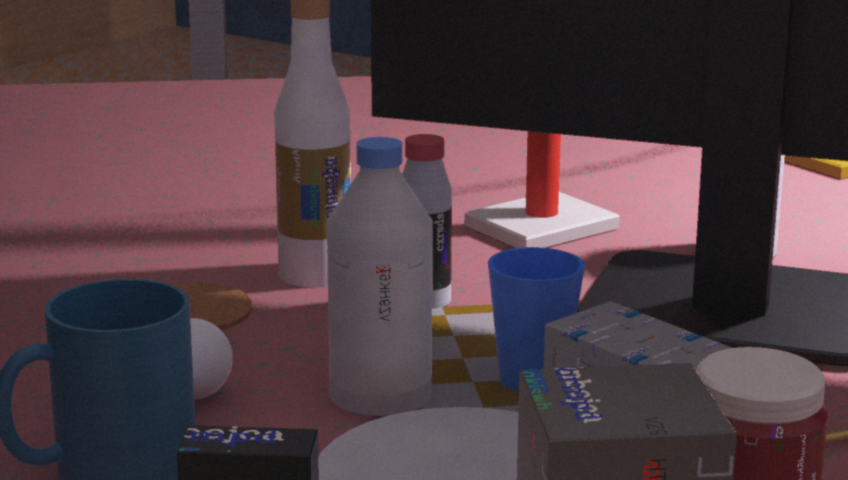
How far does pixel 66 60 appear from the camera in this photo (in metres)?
4.898

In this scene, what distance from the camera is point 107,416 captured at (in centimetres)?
95.4

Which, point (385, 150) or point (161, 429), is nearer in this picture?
point (161, 429)

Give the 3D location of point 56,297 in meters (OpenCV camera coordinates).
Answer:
(-0.221, 0.035, 0.986)

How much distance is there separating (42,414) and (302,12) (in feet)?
1.214

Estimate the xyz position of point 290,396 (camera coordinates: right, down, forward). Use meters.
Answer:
(-0.091, 0.107, 1.122)

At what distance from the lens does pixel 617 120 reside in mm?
1247

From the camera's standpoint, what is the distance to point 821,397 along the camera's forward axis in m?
0.795

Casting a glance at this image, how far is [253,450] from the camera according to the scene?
32.70 inches

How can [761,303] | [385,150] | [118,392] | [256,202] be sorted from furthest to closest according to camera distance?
[256,202], [761,303], [385,150], [118,392]

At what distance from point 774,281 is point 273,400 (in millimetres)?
429

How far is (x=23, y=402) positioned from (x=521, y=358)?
0.339m

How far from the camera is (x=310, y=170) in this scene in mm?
1283

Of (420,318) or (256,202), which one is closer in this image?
(420,318)

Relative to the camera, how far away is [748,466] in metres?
0.789

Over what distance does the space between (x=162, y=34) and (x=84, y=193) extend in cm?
378.2

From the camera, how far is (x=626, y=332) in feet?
3.418

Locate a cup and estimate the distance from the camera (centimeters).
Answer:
(530, 303), 109.3 centimeters
